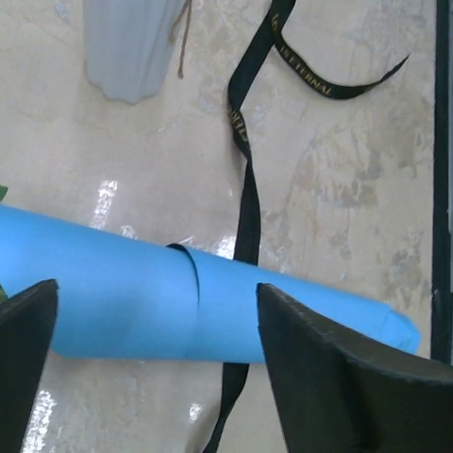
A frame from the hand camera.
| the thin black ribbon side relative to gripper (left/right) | Right. |
